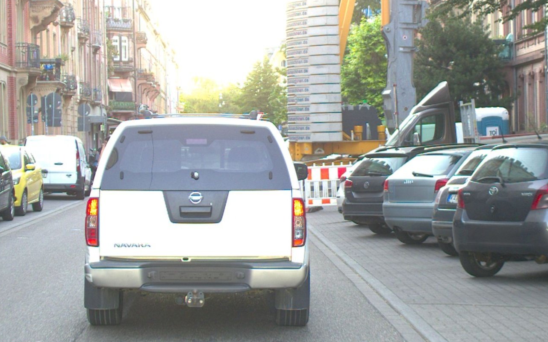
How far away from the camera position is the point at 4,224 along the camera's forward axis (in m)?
26.3

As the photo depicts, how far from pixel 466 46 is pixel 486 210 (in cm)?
4152

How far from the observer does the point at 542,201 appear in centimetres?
1516

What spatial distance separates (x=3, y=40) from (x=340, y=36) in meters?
12.0

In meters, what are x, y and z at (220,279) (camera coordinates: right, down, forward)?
(-0.41, 0.82, 11.10)

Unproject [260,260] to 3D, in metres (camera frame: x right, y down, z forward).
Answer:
(-0.10, 0.68, 11.18)

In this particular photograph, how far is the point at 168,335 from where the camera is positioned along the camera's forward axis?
11660 millimetres

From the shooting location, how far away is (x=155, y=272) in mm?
11073

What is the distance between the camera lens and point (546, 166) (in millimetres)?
15288

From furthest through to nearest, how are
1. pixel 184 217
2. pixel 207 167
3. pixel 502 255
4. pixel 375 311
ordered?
pixel 502 255, pixel 375 311, pixel 207 167, pixel 184 217

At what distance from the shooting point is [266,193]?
11.1m

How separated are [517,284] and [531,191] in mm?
997

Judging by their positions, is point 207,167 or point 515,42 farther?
point 515,42

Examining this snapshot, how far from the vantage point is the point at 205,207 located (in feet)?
36.3

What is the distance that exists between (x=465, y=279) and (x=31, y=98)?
4294cm

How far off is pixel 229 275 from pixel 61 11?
52.2 meters

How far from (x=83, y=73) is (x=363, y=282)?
61.3m

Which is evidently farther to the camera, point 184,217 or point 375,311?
point 375,311

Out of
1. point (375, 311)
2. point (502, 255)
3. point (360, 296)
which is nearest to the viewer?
point (375, 311)

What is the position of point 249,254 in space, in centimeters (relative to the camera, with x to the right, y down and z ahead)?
(-18, 63, 1115)

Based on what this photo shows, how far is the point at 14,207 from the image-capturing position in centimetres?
2907

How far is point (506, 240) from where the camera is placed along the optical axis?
15.4 meters
